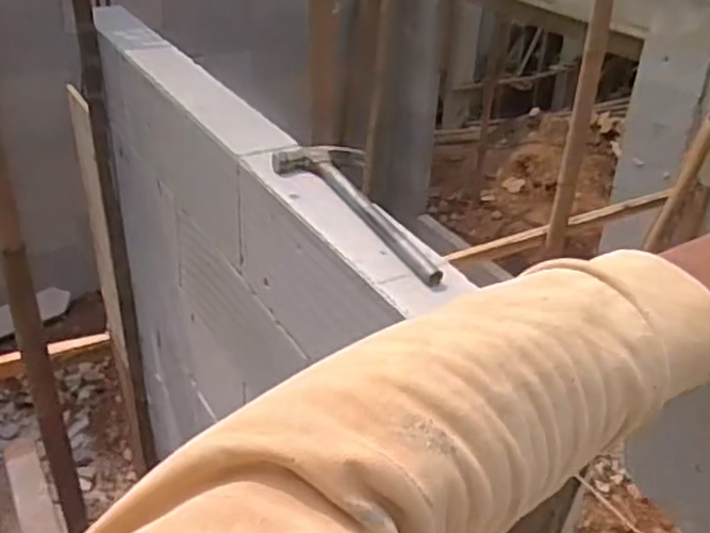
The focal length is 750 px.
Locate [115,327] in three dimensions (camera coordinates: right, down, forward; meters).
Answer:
(-0.720, 0.184, 2.254)

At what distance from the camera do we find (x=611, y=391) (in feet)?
0.84

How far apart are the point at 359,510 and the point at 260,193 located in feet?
2.82

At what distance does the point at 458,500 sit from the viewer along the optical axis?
205 millimetres

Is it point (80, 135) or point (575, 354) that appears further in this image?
point (80, 135)

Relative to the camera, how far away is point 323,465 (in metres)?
0.18

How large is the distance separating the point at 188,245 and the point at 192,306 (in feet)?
0.51

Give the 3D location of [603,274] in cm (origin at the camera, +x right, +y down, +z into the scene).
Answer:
(9.4, 0.3, 28.2)

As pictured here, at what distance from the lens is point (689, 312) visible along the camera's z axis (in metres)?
0.29

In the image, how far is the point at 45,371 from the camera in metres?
2.28

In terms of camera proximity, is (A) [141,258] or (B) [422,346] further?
(A) [141,258]

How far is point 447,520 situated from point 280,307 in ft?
2.91

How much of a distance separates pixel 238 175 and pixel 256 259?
0.13 meters

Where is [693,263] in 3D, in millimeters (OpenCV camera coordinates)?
(151, -1, 330)

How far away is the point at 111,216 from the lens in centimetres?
189.5

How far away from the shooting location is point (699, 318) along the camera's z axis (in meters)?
0.29

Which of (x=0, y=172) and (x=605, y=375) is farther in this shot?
(x=0, y=172)

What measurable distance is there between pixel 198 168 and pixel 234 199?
16.6cm

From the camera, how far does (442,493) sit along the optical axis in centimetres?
19.7

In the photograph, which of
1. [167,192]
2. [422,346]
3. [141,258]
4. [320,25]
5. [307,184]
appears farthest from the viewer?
[320,25]

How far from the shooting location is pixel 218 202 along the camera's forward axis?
3.972ft

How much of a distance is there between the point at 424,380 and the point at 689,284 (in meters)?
0.14

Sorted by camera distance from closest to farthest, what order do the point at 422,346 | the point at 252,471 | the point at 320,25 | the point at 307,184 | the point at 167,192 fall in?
1. the point at 252,471
2. the point at 422,346
3. the point at 307,184
4. the point at 167,192
5. the point at 320,25
